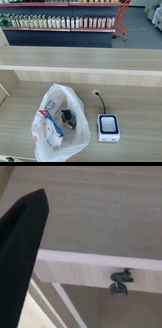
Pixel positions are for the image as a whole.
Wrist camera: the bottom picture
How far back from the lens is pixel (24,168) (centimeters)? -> 50.8 cm
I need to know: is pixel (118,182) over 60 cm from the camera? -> no
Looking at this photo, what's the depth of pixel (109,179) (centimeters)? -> 47.7 cm
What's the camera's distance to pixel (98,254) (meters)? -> 0.422 m
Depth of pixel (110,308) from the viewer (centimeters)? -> 100.2 cm
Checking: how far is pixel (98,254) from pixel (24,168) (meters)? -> 0.176 m
